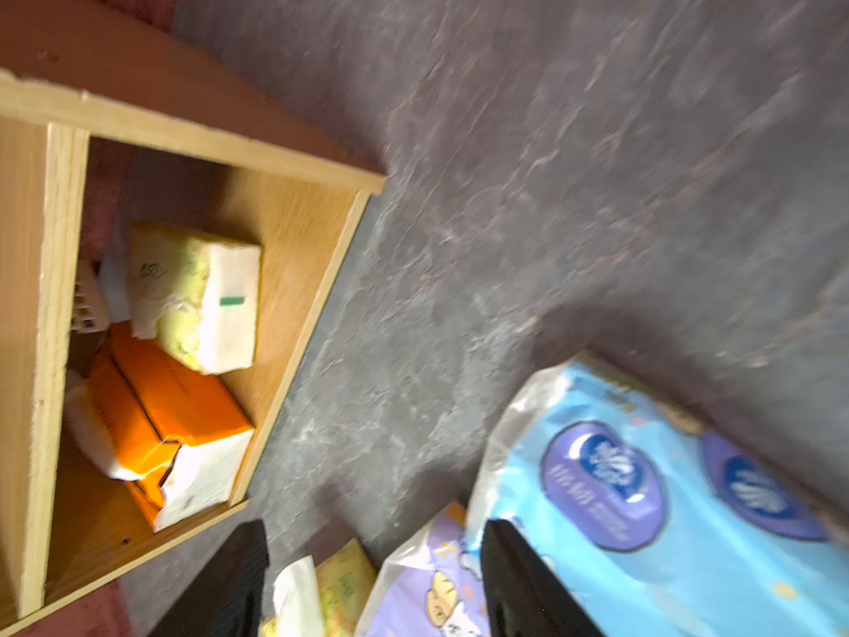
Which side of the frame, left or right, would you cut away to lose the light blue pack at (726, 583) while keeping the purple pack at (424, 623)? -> Right
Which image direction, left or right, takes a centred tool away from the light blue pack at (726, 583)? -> Left
